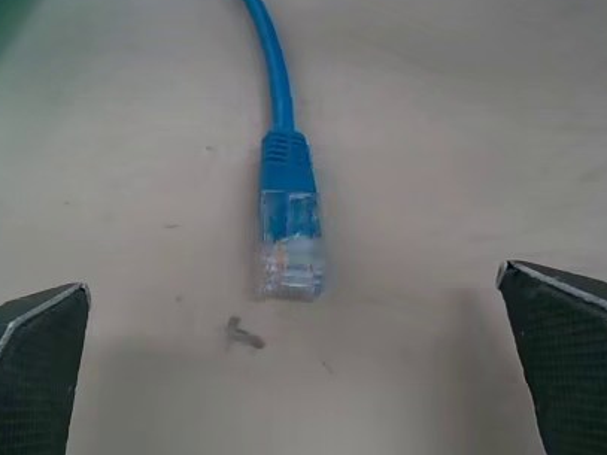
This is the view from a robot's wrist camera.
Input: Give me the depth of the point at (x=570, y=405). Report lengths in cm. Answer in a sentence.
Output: From the lens, the point at (x=570, y=405) is about 8.1 cm away.
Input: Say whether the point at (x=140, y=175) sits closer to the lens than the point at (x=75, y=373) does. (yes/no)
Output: no
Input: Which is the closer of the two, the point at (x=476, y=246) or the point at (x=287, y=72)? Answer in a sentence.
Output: Of the two, the point at (x=476, y=246) and the point at (x=287, y=72), the one nearest the camera is the point at (x=476, y=246).
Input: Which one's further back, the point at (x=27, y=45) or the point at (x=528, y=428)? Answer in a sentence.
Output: Ranking the point at (x=27, y=45) and the point at (x=528, y=428) by depth, the farther comes out as the point at (x=27, y=45).
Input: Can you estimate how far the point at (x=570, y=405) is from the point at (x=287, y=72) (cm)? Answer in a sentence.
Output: The distance from the point at (x=287, y=72) to the point at (x=570, y=405) is 9.6 cm.
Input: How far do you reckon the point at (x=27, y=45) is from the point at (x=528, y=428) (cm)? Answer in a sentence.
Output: The segment joining the point at (x=27, y=45) and the point at (x=528, y=428) has a length of 14.4 cm.
